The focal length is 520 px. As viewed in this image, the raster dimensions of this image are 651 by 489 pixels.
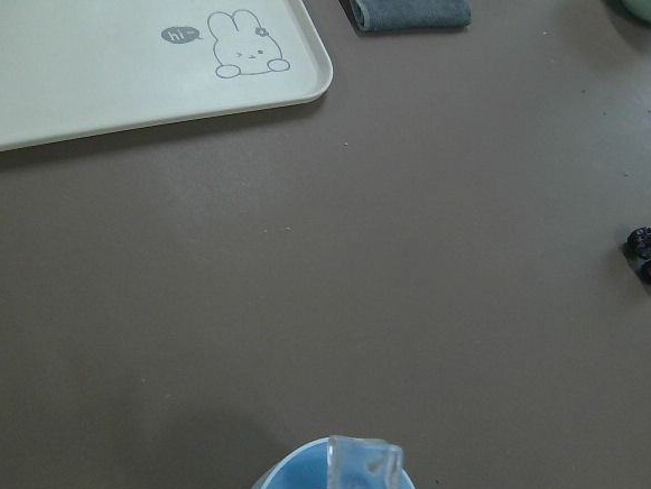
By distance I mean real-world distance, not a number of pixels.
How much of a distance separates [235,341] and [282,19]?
10.47 inches

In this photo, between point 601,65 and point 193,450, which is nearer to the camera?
point 193,450

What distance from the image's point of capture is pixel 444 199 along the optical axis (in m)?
0.403

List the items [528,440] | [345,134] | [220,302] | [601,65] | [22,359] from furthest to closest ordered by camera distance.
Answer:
[601,65]
[345,134]
[528,440]
[220,302]
[22,359]

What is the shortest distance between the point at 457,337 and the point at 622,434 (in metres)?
0.140

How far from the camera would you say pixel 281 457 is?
293 mm

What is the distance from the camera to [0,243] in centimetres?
29.2

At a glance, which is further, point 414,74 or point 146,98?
point 414,74

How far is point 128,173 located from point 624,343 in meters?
0.384

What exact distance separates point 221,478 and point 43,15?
323 mm

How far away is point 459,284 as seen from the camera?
376 millimetres

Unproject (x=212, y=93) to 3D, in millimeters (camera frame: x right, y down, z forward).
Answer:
(-81, -107, 372)

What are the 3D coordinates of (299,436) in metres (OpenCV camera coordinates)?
(-0.015, 0.111, 0.300)

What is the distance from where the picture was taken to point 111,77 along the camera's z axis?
353 mm

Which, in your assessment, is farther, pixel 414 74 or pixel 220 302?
pixel 414 74

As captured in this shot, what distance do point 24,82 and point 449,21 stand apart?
35.4cm

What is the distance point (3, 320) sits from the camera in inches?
10.91

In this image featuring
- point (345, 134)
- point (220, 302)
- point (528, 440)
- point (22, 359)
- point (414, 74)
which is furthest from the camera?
point (414, 74)

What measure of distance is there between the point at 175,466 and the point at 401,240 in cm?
20.6

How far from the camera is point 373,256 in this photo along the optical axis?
14.30 inches

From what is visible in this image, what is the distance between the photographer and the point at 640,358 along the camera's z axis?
1.314 ft

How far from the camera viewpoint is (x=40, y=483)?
25.3 cm

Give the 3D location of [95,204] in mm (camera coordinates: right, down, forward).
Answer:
(-139, -24, 317)
